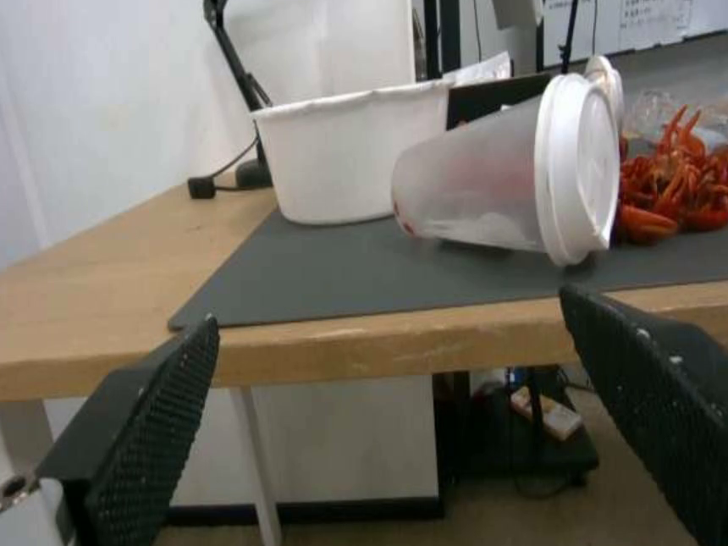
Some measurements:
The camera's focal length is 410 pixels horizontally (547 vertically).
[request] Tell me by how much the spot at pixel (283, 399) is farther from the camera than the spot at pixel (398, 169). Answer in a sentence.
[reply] It's 711 mm farther away.
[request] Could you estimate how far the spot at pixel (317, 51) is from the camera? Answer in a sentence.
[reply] That's 796 mm.
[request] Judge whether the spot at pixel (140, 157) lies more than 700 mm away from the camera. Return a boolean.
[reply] true
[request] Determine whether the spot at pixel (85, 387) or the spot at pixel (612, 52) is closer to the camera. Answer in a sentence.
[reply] It looks like the spot at pixel (85, 387) is nearer.
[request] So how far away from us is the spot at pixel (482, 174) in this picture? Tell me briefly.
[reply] Roughly 268 mm from the viewpoint.
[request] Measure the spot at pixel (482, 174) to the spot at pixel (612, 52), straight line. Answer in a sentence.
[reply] The distance is about 2651 mm.
